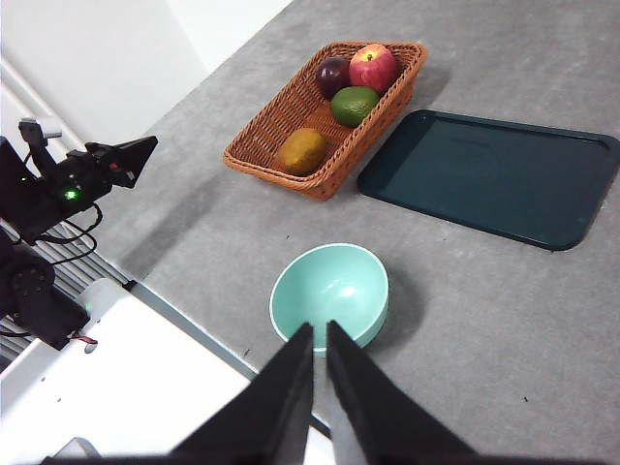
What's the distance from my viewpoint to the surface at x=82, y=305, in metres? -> 0.610
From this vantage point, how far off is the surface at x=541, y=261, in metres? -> 0.426
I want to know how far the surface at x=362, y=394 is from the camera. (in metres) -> 0.082
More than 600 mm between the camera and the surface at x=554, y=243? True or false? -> False.
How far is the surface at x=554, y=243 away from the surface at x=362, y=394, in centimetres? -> 40.8
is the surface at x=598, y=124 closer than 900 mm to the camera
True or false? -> True.
